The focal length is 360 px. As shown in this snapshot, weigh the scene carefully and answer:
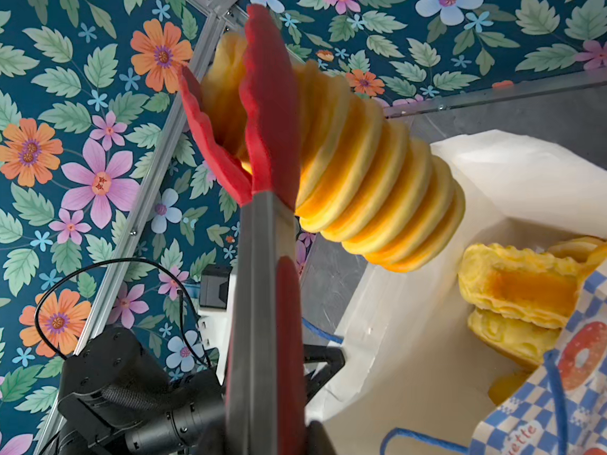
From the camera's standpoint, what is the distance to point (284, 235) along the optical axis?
108 millimetres

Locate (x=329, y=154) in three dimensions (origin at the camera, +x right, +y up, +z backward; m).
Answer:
(0.009, 0.027, -0.143)

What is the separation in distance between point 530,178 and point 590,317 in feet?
0.362

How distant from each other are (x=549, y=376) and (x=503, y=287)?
0.134 m

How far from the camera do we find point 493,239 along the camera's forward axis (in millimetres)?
403

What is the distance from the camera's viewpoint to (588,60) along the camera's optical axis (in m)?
0.536

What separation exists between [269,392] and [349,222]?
8.7cm

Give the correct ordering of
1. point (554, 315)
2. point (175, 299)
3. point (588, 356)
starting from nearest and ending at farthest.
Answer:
point (588, 356)
point (554, 315)
point (175, 299)

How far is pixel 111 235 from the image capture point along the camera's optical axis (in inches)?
25.21

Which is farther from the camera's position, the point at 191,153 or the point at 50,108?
the point at 191,153

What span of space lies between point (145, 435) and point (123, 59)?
1.928 ft

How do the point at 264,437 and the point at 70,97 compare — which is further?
the point at 70,97

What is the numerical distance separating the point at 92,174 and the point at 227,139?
59.8 centimetres

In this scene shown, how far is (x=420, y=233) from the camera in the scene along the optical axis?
0.537ft

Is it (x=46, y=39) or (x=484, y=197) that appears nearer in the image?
(x=484, y=197)

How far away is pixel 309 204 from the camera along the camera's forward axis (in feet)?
0.500

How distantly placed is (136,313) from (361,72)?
65.0cm

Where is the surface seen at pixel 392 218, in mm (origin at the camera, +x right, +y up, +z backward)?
(37, 3, -158)

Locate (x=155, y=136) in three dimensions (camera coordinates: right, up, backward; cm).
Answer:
(-28.7, 16.6, -66.3)

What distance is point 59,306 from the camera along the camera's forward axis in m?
0.602

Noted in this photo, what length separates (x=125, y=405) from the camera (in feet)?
0.853

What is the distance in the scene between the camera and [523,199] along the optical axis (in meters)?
0.337

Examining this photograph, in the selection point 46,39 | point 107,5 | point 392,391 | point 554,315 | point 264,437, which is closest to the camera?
point 264,437
